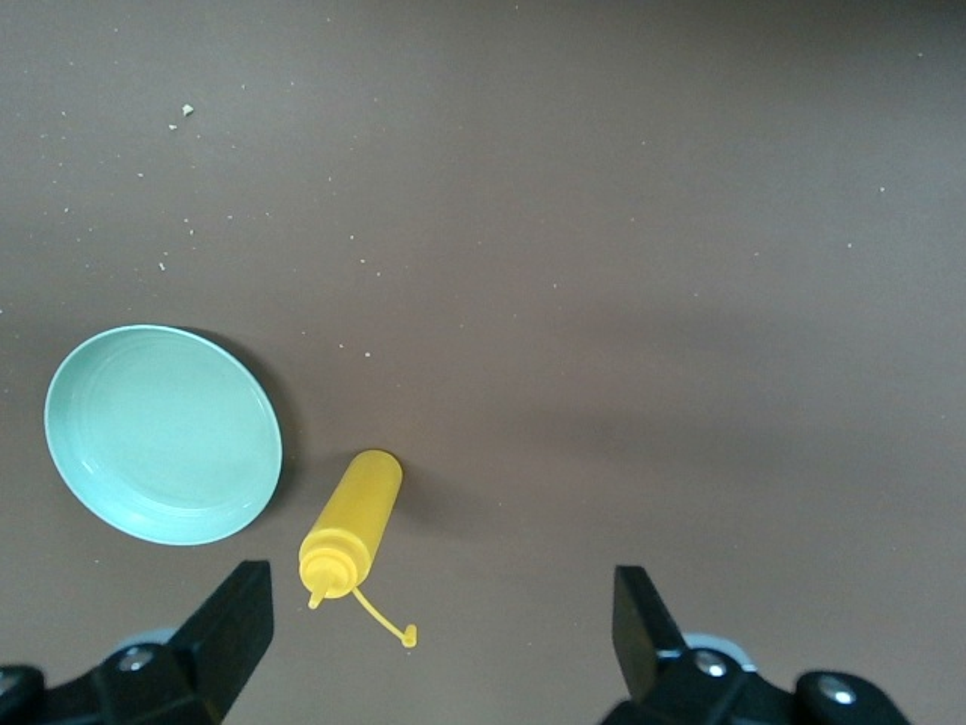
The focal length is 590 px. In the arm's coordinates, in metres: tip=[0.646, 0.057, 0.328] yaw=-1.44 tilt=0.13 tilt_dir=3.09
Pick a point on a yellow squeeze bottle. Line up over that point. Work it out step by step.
Yellow squeeze bottle: pixel (349, 526)
Going straight down, the gripper lands at: (478, 340)
Offset right in the picture ≈ -0.085 m
Offset up in the picture ≈ -0.103 m
Picture right, in the arm's axes = (cos(yaw), sin(yaw)) = (cos(-1.44), sin(-1.44)) = (0.130, -0.991)
Picture up, in the arm's axes = (-sin(yaw), cos(yaw)) = (0.991, 0.130)
Move = offset right × picture right + offset up × picture up = -0.085 × (0.130, -0.991) + (-0.103) × (0.991, 0.130) = (-0.113, 0.071) m
New position = tip + move = (0.646, 0.057) + (-0.113, 0.071) = (0.533, 0.128) m
Length of the move = √((-0.113)² + 0.071²) = 0.133 m
Lined up to begin with (within 0.02 m)? 0.133 ≥ 0.02, so no
